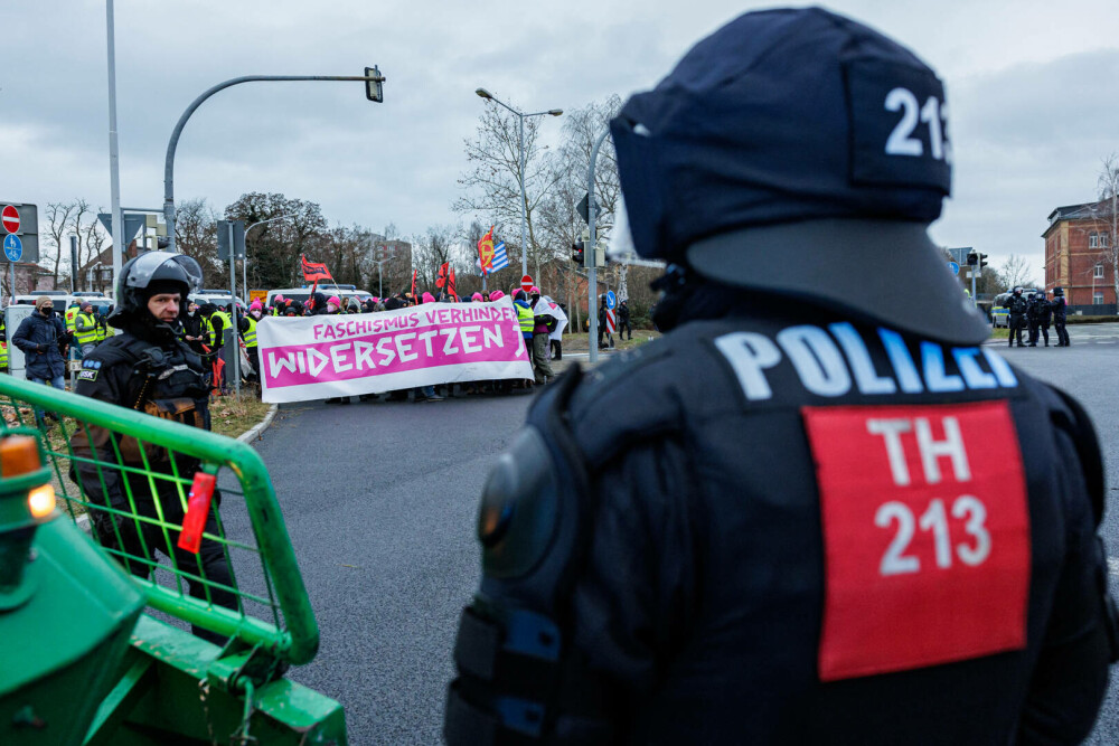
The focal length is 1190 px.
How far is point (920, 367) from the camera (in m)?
1.13
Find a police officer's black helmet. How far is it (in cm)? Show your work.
Location: (798, 169)
Edge pixels: (657, 85), (986, 323)
Size in pixels = √((986 - 657)² + (323 - 85)²) = 406 px
Physical size ≈ 38.5 cm
Distance from the camera = focal length · physical size / size in pixels = 1190 · 38.5 / 406 = 112.8 cm
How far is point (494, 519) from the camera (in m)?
1.12
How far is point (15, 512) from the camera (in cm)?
120.3
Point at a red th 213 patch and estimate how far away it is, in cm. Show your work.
Location: (920, 536)
Edge pixels: (915, 668), (922, 406)
Size in pixels = √((922 - 915)² + (668 - 406)²) = 262 px
Physical size ≈ 24.7 cm
Distance from the camera = focal length · physical size / size in pixels = 1190 · 24.7 / 262 = 112.2 cm
